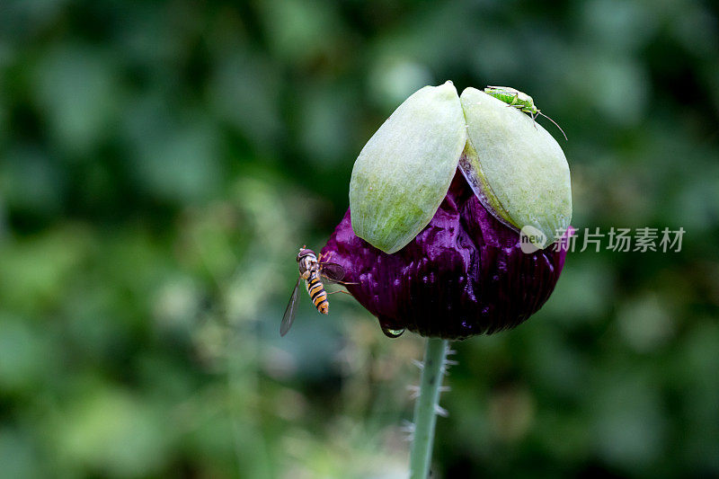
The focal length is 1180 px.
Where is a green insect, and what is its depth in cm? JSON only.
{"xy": [519, 102], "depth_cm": 16.1}
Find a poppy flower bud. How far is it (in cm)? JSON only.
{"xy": [464, 222], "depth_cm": 16.5}
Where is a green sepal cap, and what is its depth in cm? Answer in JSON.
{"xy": [407, 168], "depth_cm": 15.3}
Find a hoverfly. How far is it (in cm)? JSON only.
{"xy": [312, 285], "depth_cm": 19.5}
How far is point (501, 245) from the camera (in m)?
0.163
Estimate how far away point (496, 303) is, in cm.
16.3
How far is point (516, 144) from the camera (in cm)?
15.5
